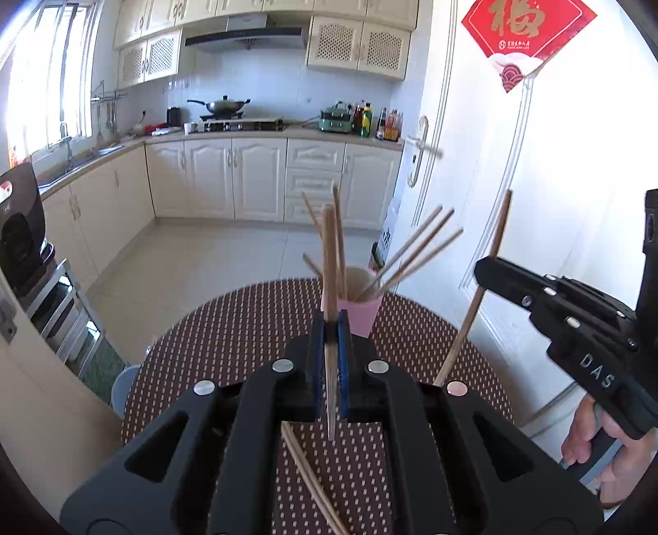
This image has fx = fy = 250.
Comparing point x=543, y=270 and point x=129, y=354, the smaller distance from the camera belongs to point x=543, y=270.
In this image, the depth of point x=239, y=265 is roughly 1.6 m.
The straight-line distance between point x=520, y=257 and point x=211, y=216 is 2.1 m.
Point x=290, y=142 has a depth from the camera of 1.6 m.
